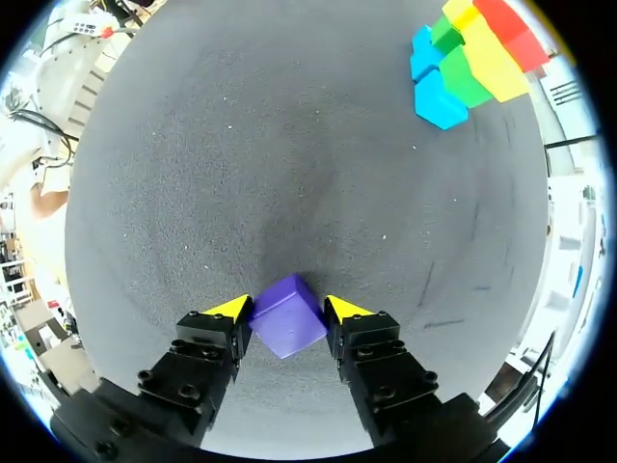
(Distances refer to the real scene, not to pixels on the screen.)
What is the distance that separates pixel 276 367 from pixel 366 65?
23.4 centimetres

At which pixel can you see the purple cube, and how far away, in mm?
(287,316), 86 mm

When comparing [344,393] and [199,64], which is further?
[344,393]

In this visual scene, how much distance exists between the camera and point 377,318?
7.4 centimetres

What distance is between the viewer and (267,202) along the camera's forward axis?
0.376ft

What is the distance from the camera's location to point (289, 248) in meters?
0.117

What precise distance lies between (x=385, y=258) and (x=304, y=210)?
0.059 metres

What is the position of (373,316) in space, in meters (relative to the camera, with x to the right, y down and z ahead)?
(0.033, 0.039, 0.076)

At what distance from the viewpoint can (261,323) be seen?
8.7 cm

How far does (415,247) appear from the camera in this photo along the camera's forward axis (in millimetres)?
119

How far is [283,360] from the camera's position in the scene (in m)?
0.122

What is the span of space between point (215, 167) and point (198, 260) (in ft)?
0.191

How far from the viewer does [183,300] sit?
11.7 cm

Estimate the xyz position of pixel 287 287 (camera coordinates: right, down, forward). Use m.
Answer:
(-0.004, 0.030, 0.095)

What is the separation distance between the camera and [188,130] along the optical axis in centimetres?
11.0

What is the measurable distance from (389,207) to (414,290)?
2.47 inches
